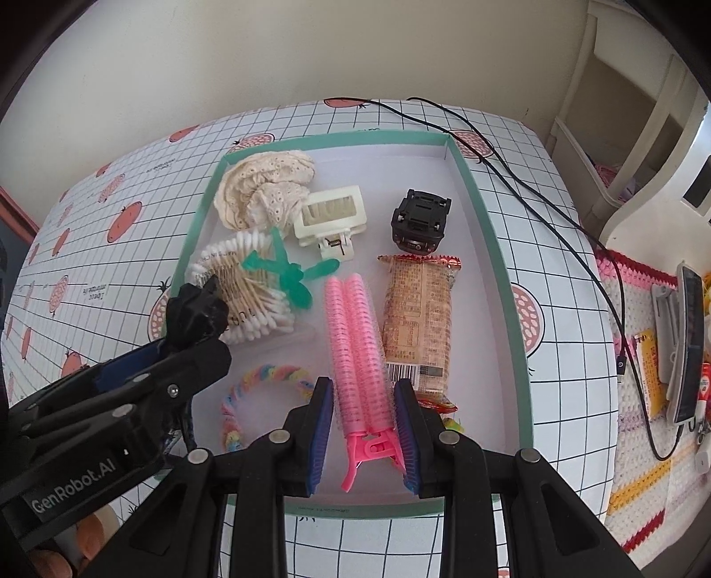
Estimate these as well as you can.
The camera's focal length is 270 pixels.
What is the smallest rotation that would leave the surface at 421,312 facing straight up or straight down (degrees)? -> 2
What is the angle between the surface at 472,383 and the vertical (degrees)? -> 90
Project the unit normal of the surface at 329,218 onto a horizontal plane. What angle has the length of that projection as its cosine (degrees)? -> 83
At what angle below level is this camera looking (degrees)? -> 63
